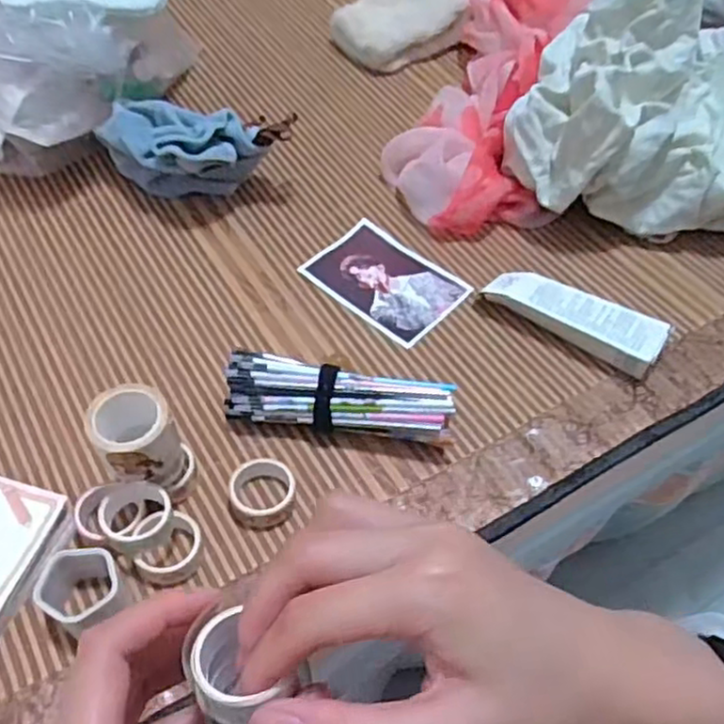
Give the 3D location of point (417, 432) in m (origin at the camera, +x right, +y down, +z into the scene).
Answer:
(0.033, 0.042, 0.405)

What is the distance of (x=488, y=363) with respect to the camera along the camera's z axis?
0.465 m

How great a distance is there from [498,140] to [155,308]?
0.295m

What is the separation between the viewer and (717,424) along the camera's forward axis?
25.64 inches

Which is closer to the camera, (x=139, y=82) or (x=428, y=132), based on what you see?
(x=428, y=132)

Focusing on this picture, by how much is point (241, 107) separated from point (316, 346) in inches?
11.99

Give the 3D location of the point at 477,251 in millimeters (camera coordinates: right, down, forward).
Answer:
(89, -84, 547)

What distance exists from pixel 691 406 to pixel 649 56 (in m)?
0.252

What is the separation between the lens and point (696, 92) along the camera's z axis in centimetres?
54.2

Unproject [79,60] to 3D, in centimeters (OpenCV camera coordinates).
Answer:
(-19.9, -21.0, 51.3)

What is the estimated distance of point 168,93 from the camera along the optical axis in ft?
2.141

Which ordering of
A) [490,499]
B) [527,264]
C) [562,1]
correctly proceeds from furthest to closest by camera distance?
[562,1] > [527,264] > [490,499]

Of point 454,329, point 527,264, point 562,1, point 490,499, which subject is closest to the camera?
point 490,499

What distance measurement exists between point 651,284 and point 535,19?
0.311 meters

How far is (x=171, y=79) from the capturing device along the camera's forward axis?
0.656 m

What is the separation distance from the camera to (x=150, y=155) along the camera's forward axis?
0.510m

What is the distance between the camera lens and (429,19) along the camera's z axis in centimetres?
68.3

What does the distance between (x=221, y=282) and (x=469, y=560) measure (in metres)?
0.343

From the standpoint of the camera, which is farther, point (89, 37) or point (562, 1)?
point (562, 1)

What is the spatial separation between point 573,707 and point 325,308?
0.332m

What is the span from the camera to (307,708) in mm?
199

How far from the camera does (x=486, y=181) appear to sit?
1.778ft
